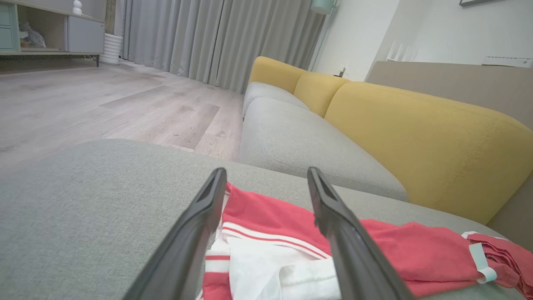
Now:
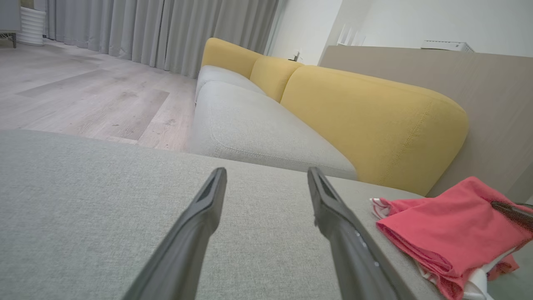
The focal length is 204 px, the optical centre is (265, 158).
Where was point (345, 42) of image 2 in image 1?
[395, 58]
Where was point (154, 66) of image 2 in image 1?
[207, 82]
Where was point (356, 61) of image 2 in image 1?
[407, 77]
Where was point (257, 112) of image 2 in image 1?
[304, 128]
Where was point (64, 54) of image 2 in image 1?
[135, 72]
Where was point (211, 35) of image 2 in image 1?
[259, 53]
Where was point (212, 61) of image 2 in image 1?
[259, 78]
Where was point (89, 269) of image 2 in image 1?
hidden
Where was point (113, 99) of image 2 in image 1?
[174, 112]
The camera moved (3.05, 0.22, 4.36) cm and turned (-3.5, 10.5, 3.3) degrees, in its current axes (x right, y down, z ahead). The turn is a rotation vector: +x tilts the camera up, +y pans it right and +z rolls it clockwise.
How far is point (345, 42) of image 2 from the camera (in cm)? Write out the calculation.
Same point in image 1: (395, 58)
Lens distortion: small
Corrected for the turn = (395, 58) rotated by (3.5, -10.5, -3.3) degrees = (345, 46)
Disparity in y = 46 - 42 = 4 px, too small to triangulate
Estimated depth ≈ 168.3 cm
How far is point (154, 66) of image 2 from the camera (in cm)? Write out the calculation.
Same point in image 1: (207, 82)
Lens distortion: small
Corrected for the turn = (207, 82) rotated by (3.5, -10.5, -3.3) degrees = (156, 66)
Disparity in x = 156 - 154 = 2 px, too small to triangulate
Estimated depth ≈ 305.3 cm
